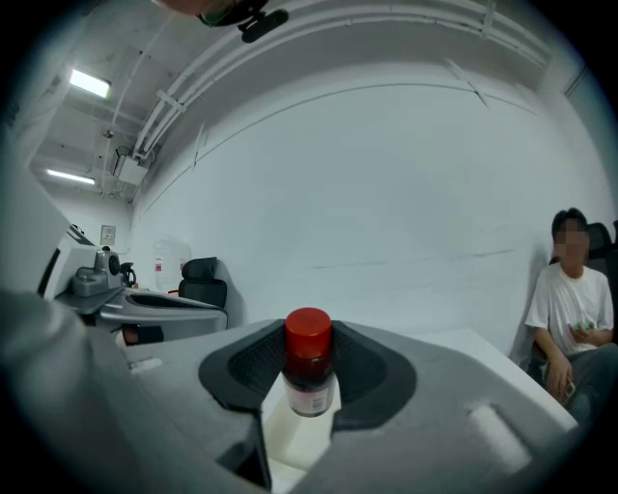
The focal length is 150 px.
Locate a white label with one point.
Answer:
[310, 399]

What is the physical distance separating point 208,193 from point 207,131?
3.157ft

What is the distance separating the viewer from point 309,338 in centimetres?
9.2

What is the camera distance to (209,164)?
105.7 centimetres

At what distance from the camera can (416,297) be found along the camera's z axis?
0.516 metres

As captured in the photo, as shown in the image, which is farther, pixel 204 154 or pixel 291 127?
pixel 204 154

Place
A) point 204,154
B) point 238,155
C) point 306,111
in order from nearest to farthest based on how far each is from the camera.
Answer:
point 306,111 < point 238,155 < point 204,154

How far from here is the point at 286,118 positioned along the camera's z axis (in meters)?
0.808

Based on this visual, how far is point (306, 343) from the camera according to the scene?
0.092 metres

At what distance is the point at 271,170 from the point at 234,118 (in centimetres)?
95.1

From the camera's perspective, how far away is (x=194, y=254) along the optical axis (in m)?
1.011

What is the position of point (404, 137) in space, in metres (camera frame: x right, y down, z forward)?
(0.468, -0.547, 0.559)

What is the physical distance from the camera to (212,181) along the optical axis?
99.8 centimetres

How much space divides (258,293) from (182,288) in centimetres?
64.4

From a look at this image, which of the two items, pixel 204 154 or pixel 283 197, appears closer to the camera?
pixel 283 197

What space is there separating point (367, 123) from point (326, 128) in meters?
0.229

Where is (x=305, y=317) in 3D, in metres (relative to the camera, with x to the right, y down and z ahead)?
(-0.004, 0.054, 0.103)

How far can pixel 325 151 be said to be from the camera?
2.278 ft
